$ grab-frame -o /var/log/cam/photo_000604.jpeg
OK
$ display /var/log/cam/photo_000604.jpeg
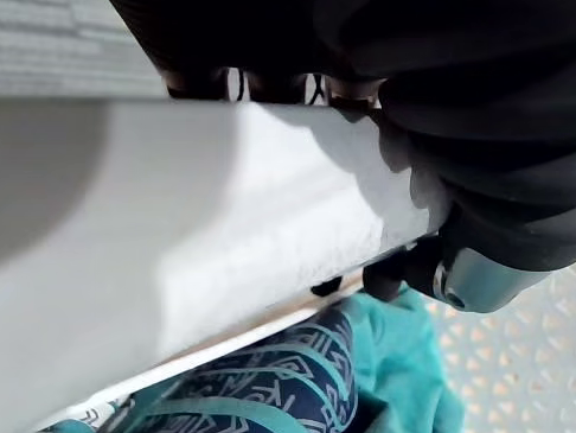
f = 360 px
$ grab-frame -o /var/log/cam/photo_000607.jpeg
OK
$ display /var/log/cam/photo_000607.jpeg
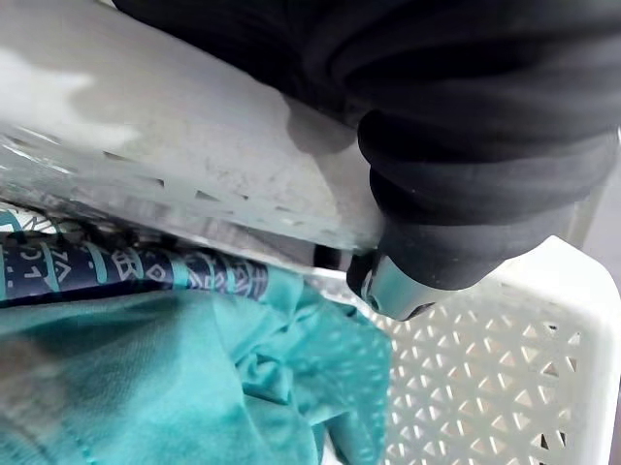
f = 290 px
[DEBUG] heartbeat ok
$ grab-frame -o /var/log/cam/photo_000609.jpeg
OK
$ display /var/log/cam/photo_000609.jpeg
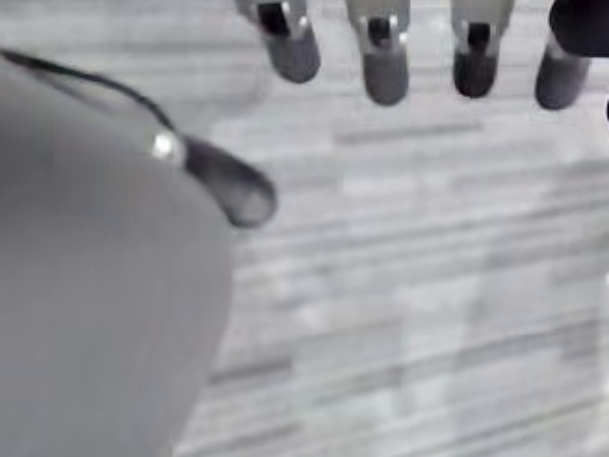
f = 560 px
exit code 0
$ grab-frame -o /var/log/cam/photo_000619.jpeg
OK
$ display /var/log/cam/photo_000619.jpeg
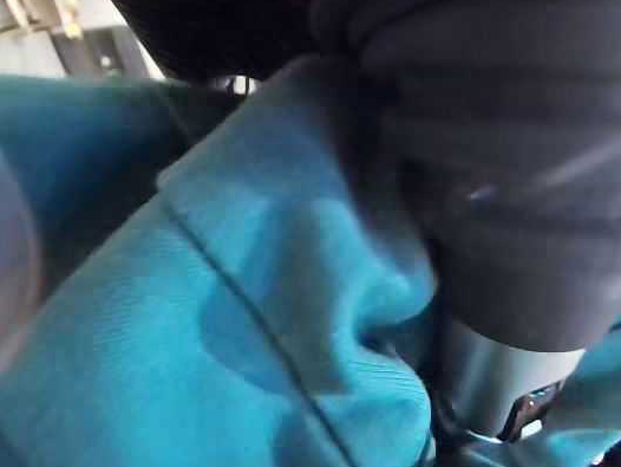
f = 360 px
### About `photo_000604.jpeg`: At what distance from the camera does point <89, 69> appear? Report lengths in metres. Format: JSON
{"result_m": 0.622}

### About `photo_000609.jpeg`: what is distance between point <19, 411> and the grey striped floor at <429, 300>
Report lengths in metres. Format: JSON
{"result_m": 0.491}

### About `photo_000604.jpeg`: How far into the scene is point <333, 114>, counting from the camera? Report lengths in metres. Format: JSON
{"result_m": 0.069}

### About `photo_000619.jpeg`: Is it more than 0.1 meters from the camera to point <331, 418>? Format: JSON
{"result": false}

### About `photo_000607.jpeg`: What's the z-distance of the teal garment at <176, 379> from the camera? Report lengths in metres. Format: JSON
{"result_m": 0.093}

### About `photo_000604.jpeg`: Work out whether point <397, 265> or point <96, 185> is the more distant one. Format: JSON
{"result": "point <397, 265>"}

